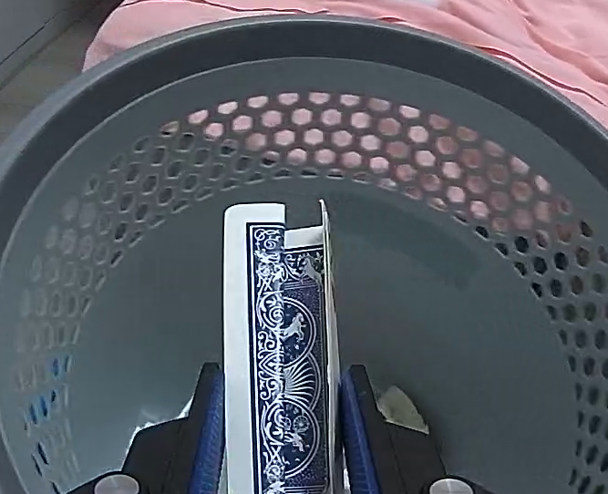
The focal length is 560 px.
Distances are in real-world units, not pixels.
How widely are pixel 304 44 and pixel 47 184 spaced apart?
125 millimetres

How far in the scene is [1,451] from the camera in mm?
117

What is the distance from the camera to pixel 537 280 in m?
0.260

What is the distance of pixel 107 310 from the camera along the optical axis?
24.1 cm

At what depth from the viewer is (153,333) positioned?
26.5 centimetres

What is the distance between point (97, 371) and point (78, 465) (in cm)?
4.9

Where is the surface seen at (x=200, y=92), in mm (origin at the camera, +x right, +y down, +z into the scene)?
(-44, -66, 230)

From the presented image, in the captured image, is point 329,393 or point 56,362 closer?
point 329,393

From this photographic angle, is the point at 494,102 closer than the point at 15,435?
No

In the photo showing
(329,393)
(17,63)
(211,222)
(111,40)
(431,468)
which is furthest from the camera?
(17,63)

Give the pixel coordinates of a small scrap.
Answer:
[403,406]

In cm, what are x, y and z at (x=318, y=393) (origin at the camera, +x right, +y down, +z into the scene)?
(0.3, 3.1, 11.5)

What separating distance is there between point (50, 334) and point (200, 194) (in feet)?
0.341

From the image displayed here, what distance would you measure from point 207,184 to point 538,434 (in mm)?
203

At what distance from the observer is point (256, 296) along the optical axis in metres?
0.123

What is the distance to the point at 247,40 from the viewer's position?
0.226 meters

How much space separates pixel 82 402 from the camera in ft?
0.697

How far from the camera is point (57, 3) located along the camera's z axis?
1292 mm

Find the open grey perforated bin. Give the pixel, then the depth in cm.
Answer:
[599, 311], 22.1 cm
